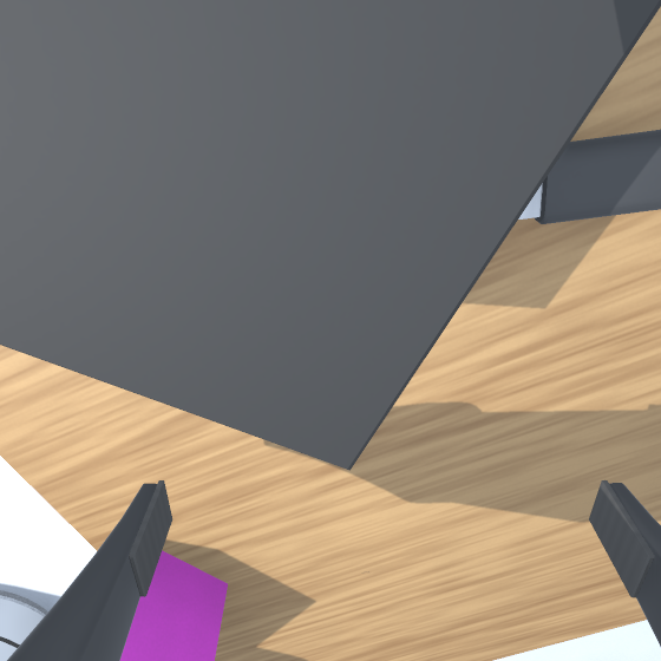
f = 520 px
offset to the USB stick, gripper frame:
43 millimeters to the right, then 65 millimeters up, then 22 millimeters forward
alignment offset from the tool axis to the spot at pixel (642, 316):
66 millimeters to the right, then 29 millimeters up
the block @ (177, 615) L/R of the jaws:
Left
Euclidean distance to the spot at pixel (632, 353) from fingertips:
76 millimeters
